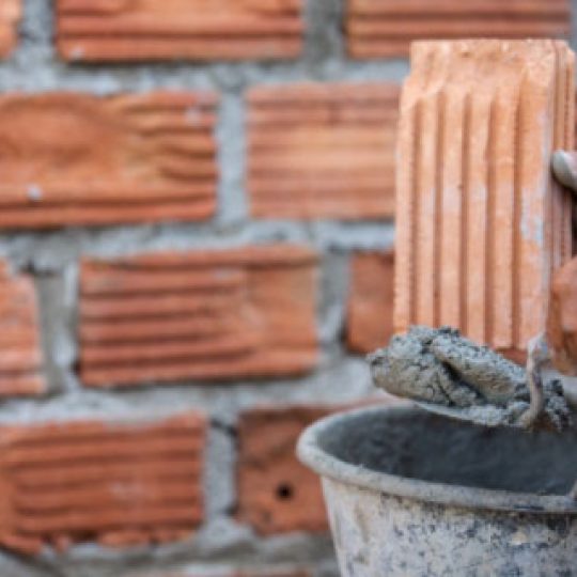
[request] the orange clay brick at [482, 186] broader than 1.9 inches
Write 1 for yes and 0 for no.
[reply] 1
[request] How long is the lump of mortar in reality (inches)? Just the number.
[reply] 3.9
[request] Please tell me the depth of the lump of mortar as seen from the camera. I need it in inches. Just the number.
[reply] 42.9
[request] How far is the orange clay brick at [482, 186] located from the lump of mortar at [462, 378] (inches)? Just the number.
[reply] 4.0
[request] In this picture, how far from the camera is the orange clay brick at [482, 186] (inches)? Just the number.
[reply] 44.5
